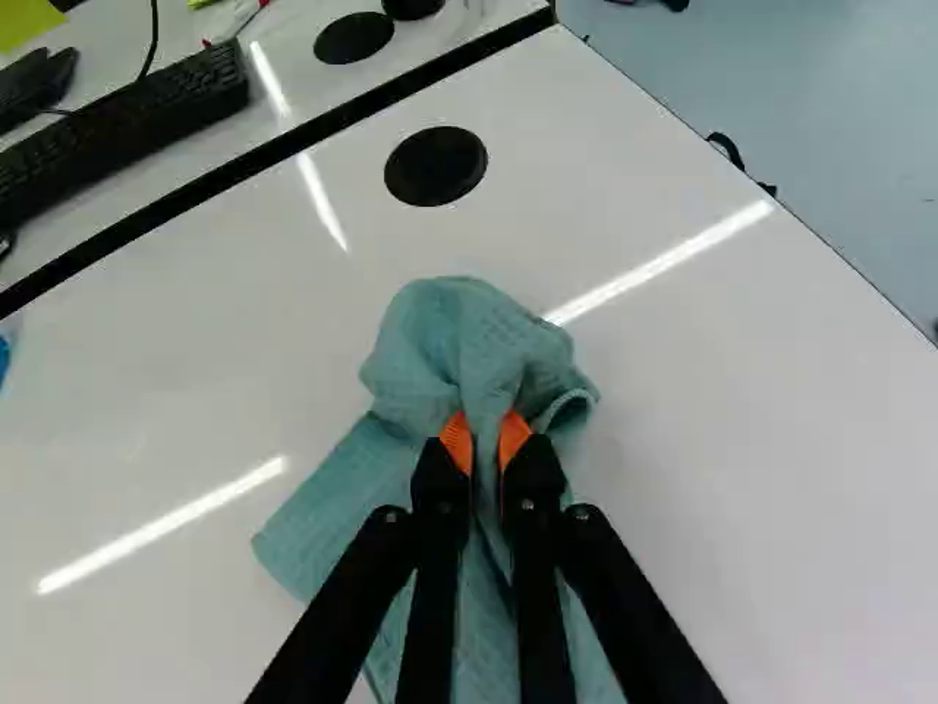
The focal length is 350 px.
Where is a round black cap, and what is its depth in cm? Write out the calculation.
Pixel: (434, 167)
Edge pixels: (384, 166), (487, 166)
Apparent size = 487 - 384 = 103 px
Physical size: about 9.1 cm
Distance = focal length * physical size / apparent size = 350 * 9.1 / 103 = 30.9 cm
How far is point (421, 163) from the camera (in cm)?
29.9
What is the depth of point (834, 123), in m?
1.188
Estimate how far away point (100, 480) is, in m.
0.237
